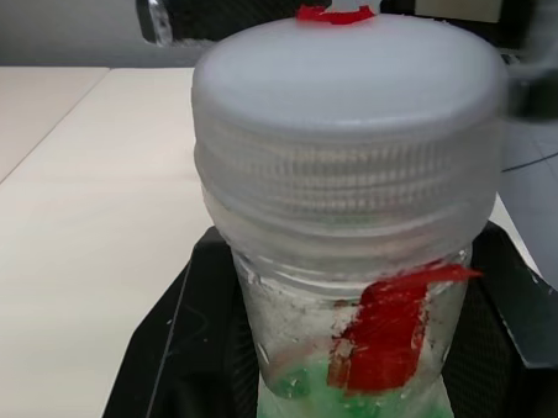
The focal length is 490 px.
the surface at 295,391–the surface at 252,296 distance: 0.7 in.
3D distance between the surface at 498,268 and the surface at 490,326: 0.3 in.
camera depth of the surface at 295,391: 2.8 in.
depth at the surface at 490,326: 2.4 in.
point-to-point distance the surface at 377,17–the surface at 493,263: 1.4 in.
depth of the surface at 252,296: 2.6 in.
